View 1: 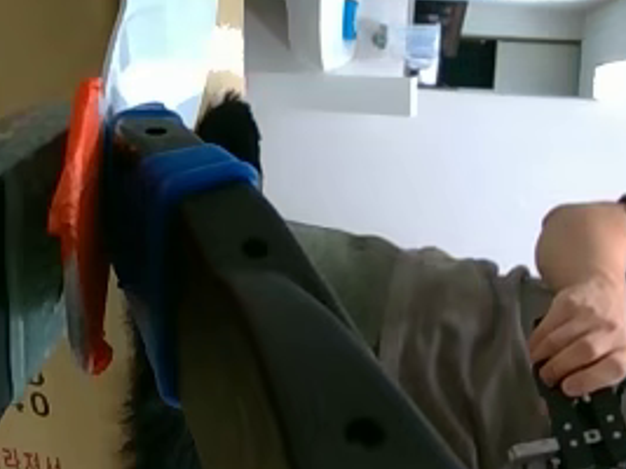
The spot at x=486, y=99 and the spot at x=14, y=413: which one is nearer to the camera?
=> spot at x=14, y=413
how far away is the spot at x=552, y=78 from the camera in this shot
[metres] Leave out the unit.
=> 2.41
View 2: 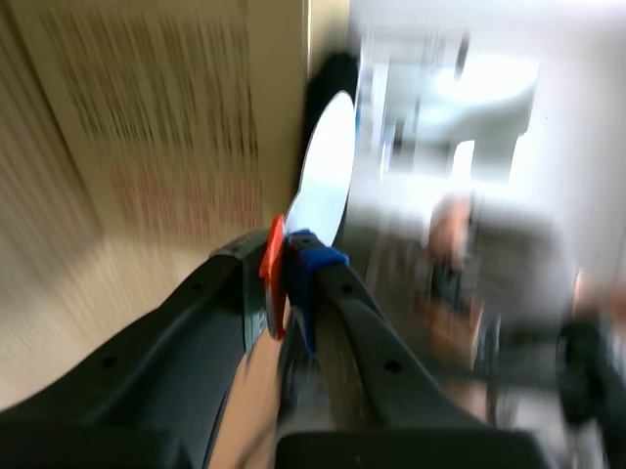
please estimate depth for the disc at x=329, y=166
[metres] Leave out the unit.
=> 0.17
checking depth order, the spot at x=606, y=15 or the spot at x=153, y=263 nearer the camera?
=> spot at x=153, y=263
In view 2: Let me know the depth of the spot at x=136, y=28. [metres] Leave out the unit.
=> 0.12
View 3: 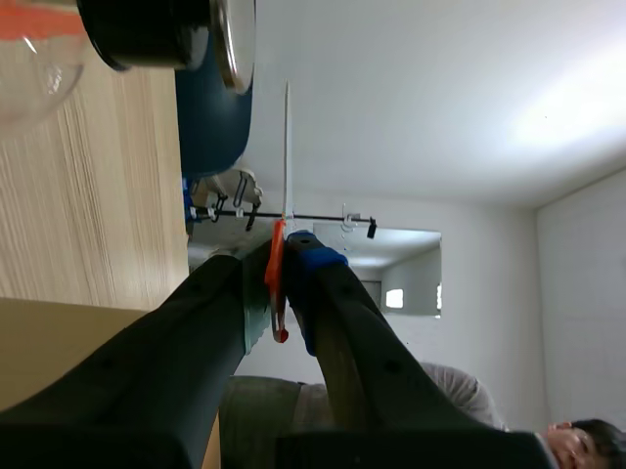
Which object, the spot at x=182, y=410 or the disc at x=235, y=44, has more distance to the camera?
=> disc at x=235, y=44
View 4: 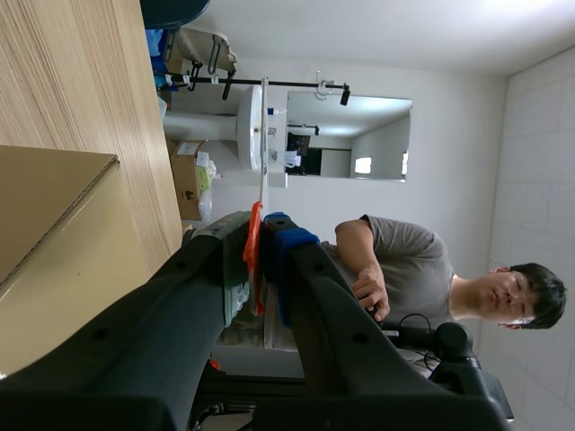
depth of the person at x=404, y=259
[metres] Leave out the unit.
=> 1.02
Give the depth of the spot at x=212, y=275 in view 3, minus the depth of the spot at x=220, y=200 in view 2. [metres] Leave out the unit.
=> -0.06
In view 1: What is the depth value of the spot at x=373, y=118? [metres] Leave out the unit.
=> 2.31
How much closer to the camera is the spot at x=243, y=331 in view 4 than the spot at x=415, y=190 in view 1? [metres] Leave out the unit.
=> 1.34
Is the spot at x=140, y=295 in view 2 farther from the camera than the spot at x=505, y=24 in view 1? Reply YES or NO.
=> NO
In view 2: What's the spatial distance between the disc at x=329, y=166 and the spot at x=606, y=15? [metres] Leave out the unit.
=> 1.98
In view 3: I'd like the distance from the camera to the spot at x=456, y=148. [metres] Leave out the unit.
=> 1.70
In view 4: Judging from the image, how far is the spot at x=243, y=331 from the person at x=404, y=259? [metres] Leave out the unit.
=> 0.50
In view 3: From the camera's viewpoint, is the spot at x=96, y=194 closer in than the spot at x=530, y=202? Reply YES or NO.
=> YES
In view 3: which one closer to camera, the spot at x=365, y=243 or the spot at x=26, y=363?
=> spot at x=26, y=363
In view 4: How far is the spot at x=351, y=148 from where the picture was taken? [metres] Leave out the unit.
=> 2.42
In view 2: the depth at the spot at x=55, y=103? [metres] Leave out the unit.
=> 0.15
